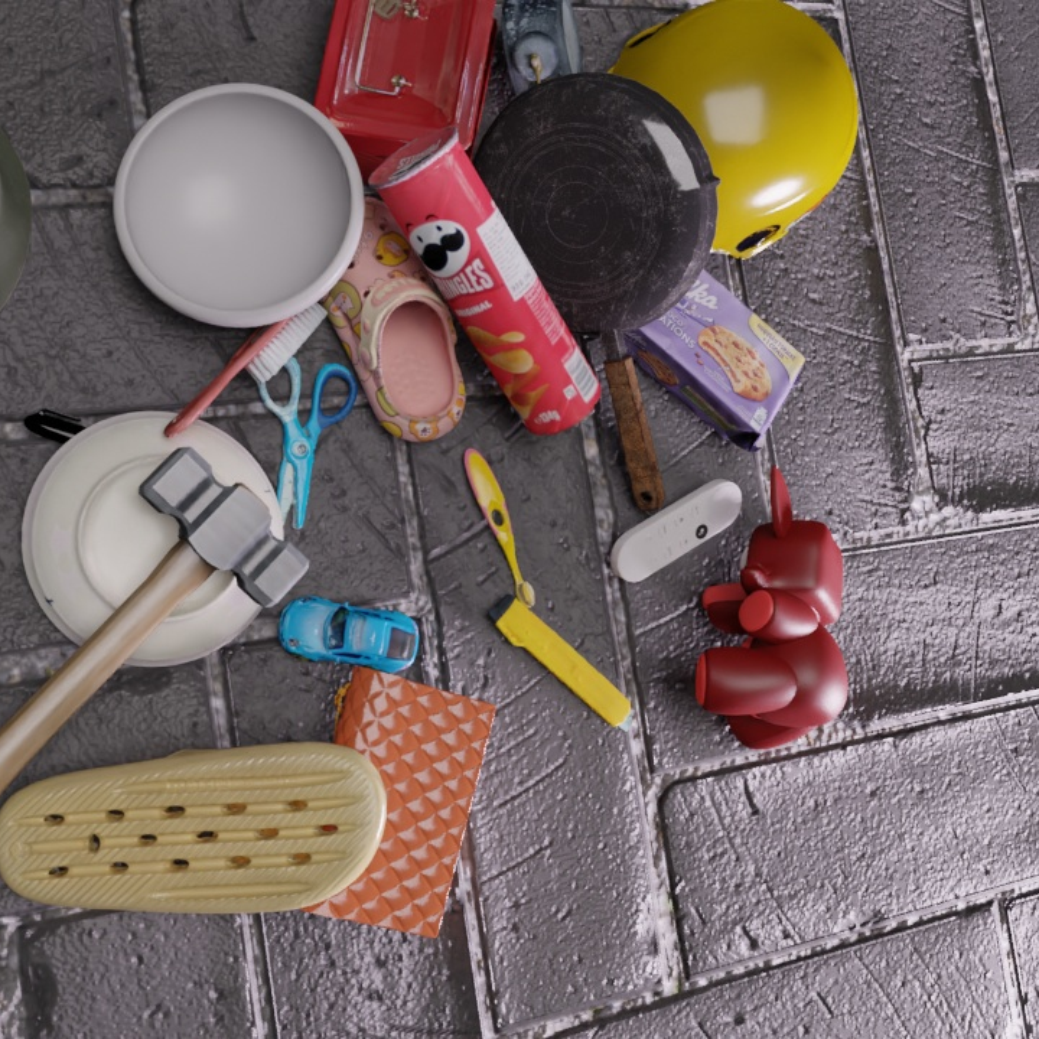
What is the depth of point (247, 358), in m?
0.943
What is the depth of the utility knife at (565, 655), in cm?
105.5
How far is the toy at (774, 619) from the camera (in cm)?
107.5
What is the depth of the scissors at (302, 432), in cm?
100.0
